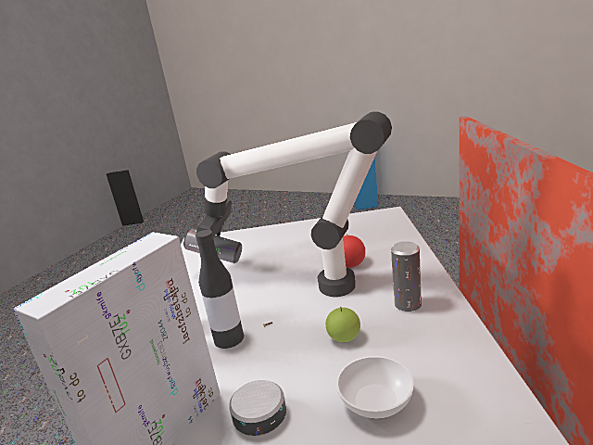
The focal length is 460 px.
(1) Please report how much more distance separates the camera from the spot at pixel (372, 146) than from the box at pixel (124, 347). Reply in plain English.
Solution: That's about 8.8 inches.
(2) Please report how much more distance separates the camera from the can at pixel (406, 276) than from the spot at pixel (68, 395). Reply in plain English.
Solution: That's about 12.7 inches.
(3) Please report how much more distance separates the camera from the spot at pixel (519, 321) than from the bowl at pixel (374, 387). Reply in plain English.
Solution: That's about 15.0 inches.
